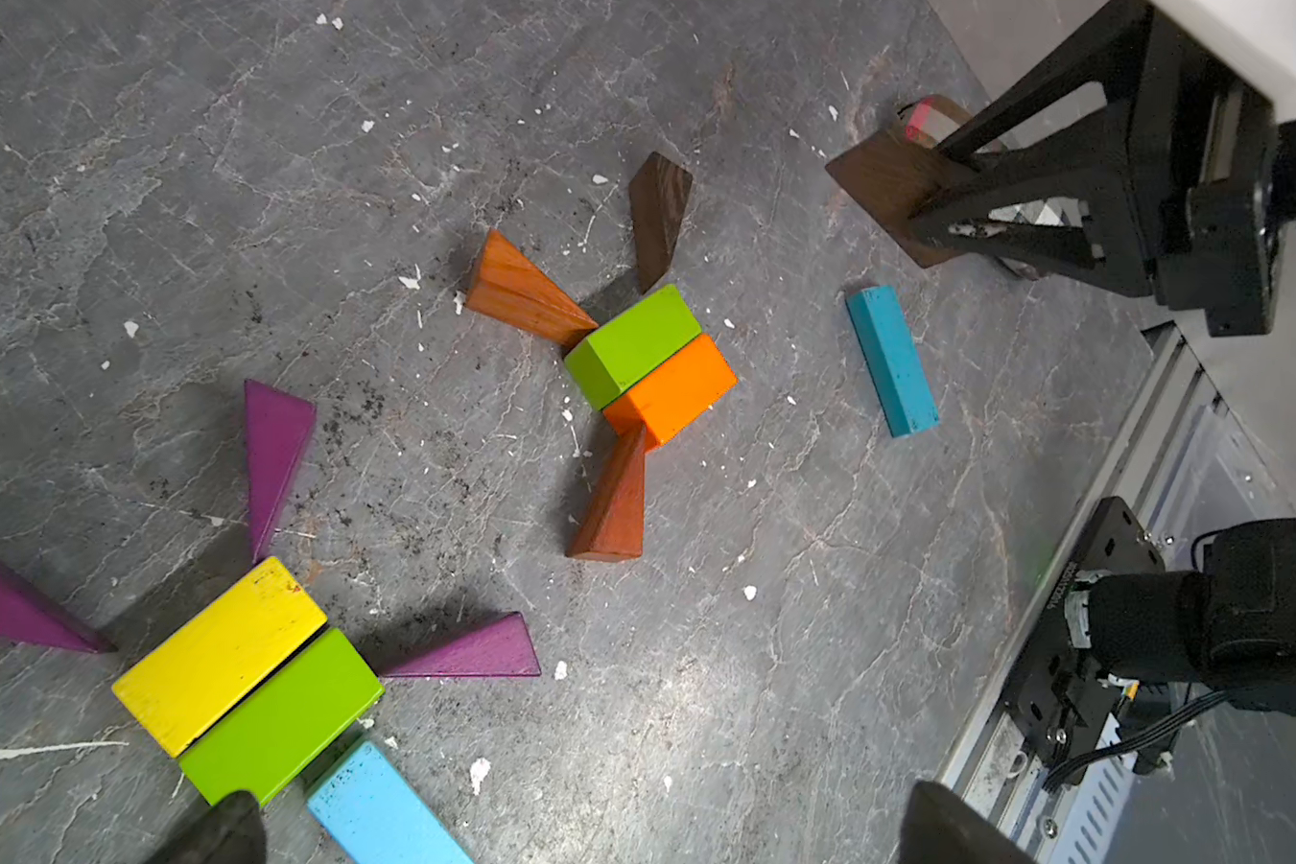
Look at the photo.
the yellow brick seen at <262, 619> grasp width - 29 mm.
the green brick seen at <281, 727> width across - 29 mm.
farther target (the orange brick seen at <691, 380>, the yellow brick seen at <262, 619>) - The orange brick.
